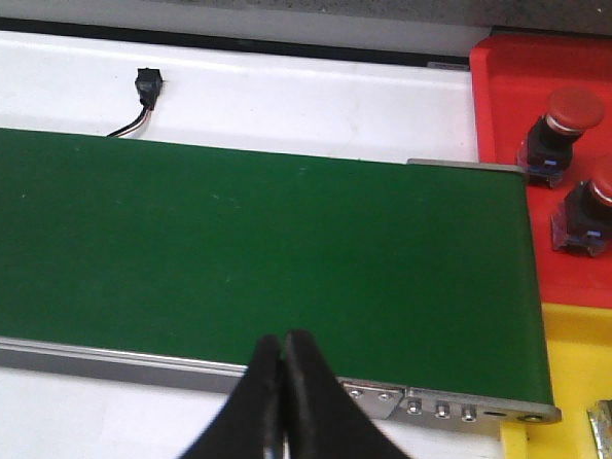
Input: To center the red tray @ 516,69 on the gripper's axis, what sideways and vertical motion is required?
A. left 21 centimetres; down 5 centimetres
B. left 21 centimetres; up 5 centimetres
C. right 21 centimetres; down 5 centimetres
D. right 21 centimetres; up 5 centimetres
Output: D
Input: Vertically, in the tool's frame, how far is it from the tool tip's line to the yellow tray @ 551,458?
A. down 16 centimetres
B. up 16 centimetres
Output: A
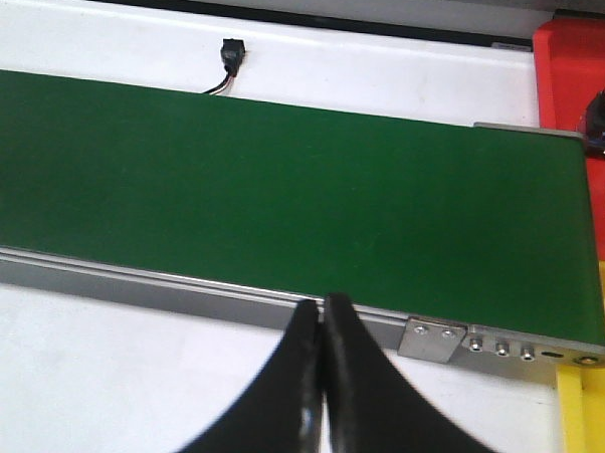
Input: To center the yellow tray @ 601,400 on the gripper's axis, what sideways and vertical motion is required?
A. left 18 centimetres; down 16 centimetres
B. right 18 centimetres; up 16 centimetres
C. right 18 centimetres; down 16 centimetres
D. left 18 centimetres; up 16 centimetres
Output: C
